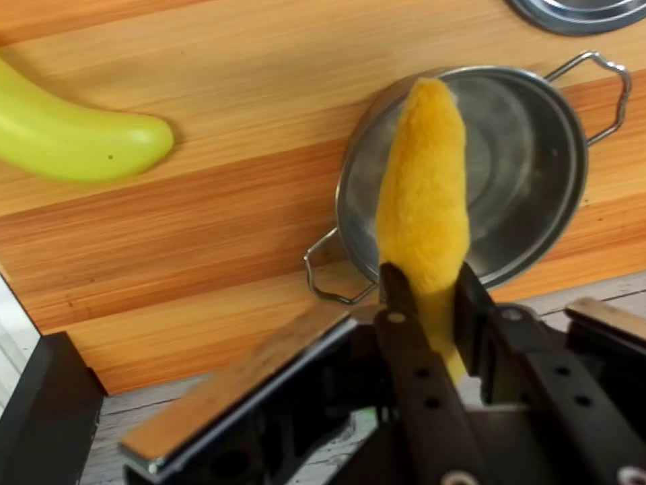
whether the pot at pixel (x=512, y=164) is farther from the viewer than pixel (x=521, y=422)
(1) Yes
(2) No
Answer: 1
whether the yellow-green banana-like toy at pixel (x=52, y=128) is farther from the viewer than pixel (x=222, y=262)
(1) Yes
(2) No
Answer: 2
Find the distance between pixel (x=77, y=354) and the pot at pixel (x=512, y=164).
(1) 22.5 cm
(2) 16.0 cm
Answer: 1
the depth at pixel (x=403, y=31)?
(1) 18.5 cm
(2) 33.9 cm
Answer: 1
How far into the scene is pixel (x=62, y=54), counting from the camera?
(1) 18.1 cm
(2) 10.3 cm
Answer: 1
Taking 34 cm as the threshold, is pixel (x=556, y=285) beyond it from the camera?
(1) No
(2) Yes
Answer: 1
